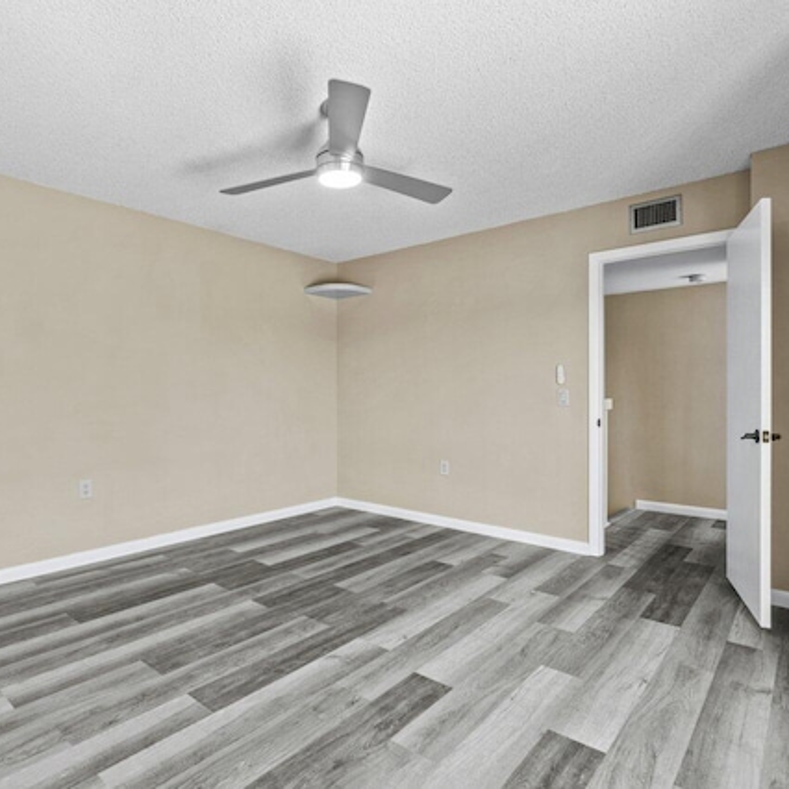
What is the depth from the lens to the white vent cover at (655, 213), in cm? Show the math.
Edge pixels: (628, 218), (681, 209)
True span parallel to the image plane ≈ 37.1 cm
Span in the image = √((681 − 628)² + (218 − 209)²) = 54 px
Focal length ≈ 520 px
Distance from the camera = focal length × true span / span in the image = 520 × 37.1 / 54 = 357.3 cm
